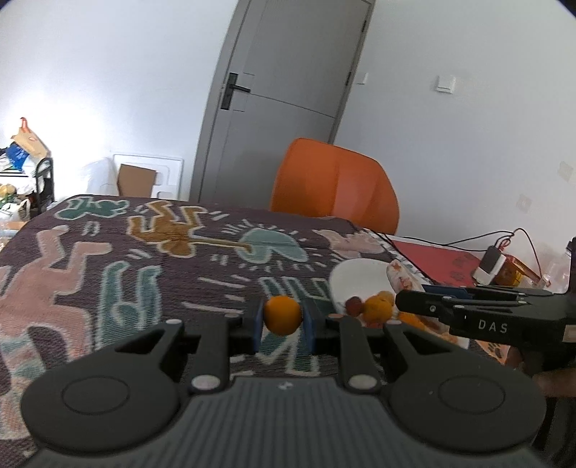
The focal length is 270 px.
lens-to-orange chair @ column 335, row 184 distance:
86.4 centimeters.
lens-to-red fruit @ column 354, row 306 distance:
30.0 centimeters.
lens-to-small orange fruit @ column 283, row 314 distance:
12.6 centimeters.
lens-to-small charger @ column 491, row 265 distance:
55.2 centimeters.
lens-to-grey door @ column 288, row 94 distance:
151.1 centimeters.
lens-to-red mat @ column 439, row 259 distance:
62.0 centimeters.
